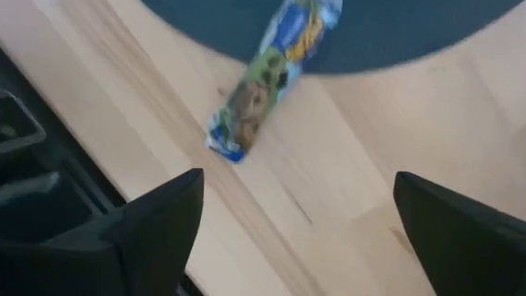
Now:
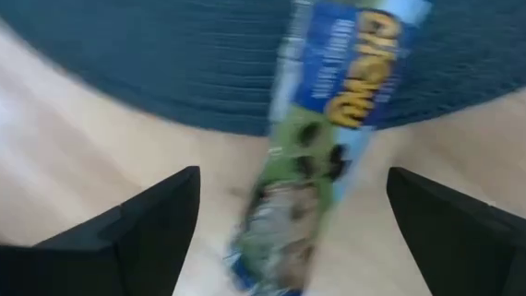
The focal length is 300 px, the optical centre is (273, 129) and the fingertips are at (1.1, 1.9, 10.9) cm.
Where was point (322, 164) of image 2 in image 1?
[275, 78]
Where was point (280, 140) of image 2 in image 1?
[258, 62]
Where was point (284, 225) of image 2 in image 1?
[249, 106]
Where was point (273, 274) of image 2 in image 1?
[234, 133]
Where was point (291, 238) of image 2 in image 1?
[251, 114]
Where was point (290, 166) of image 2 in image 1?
[260, 74]
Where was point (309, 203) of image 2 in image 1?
[264, 97]
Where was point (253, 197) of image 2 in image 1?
[235, 90]
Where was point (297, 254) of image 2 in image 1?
[251, 124]
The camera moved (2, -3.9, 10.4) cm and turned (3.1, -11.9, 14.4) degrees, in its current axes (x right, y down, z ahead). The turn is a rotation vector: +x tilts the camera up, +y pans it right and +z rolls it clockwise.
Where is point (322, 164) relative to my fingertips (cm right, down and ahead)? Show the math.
Match in image 1: (275, 78)
Lens distortion: small
With the camera's turn undone = (275, 78) rotated by (-3.1, 11.9, -14.4) degrees = (326, 87)
Disparity in y = 87 - 164 = -77 px
Pixels from centre = 87 - 129 = -42 px
Depth = (focal length * move down - pixels from centre * move ahead) / disparity = (300 * (-3.9) - (-42) * 10.4) / (-77) = (-1170 - (-436.8)) / (-77) = -733.2 / (-77) = 9.5 cm
Right of the camera = (x - centre x) * depth / focal length = (322 - 273) * 9.5 / 300 = 1.6 cm
Down from the camera = (y - centre y) * depth / focal length = (164 - 129) * 9.5 / 300 = 1.1 cm
Offset = (right, down, depth) - fingertips = (1.6, 1.1, 9.5) - (1.1, 1.9, 10.9) = (0.5, -0.8, -1.4) cm
Between the fingers? maybe
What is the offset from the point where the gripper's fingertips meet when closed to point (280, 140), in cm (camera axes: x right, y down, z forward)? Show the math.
Match in image 1: (258, 62)
Lens distortion: small
With the camera's turn undone = (258, 62) rotated by (-3.1, 11.9, -14.4) degrees = (306, 76)
Disparity in y = 76 - 140 = -64 px
Pixels from centre = 76 - 129 = -53 px
Depth = (focal length * move down - pixels from centre * move ahead) / disparity = (300 * (-3.9) - (-53) * 10.4) / (-64) = (-1170 - (-551.2)) / (-64) = -618.8 / (-64) = 9.7 cm
Right of the camera = (x - centre x) * depth / focal length = (280 - 273) * 9.7 / 300 = 0.2 cm
Down from the camera = (y - centre y) * depth / focal length = (140 - 129) * 9.7 / 300 = 0.4 cm
Offset = (right, down, depth) - fingertips = (0.2, 0.4, 9.7) - (1.1, 1.9, 10.9) = (-0.9, -1.5, -1.2) cm
Between the fingers? no
